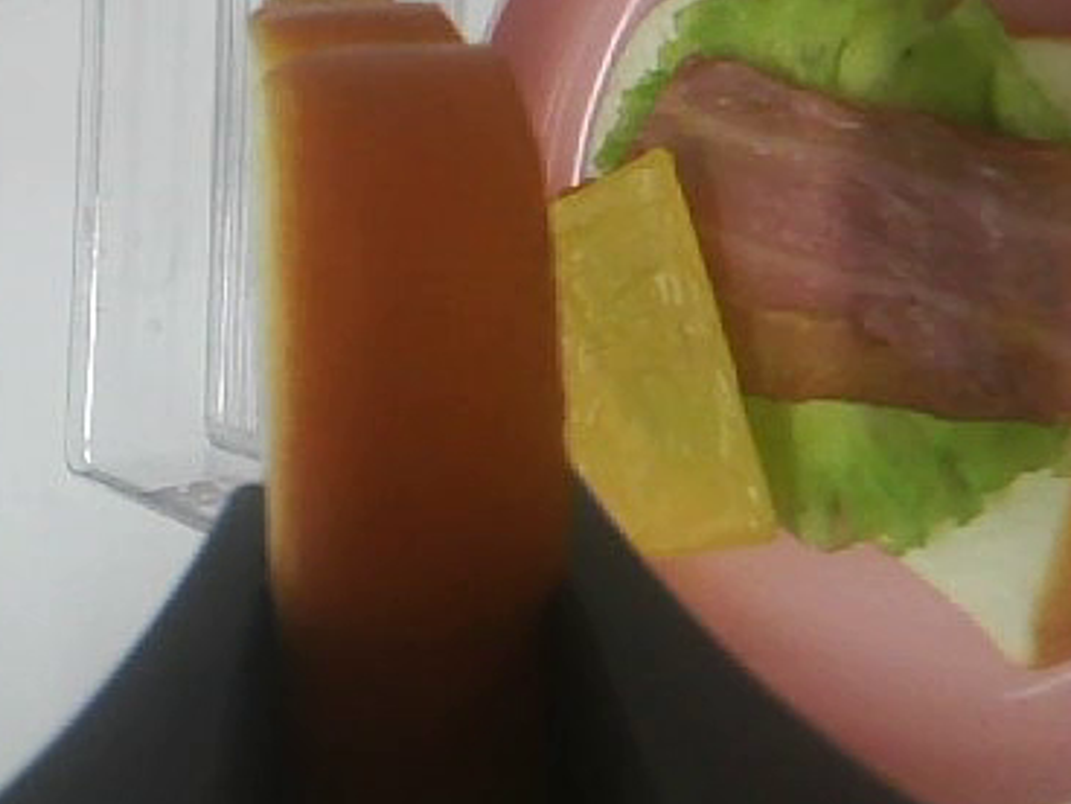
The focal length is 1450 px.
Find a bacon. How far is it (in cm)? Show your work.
Location: (958, 257)
Endpoints: (933, 411), (994, 139)
Size in pixels = √((994 - 933)² + (411 - 139)²) = 279 px
Real size ≈ 4.8 cm
Distance = focal length × real size / size in pixels = 1450 × 4.8 / 279 = 24.9 cm
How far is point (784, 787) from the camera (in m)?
0.073
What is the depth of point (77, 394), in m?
0.495
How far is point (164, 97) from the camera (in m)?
0.536
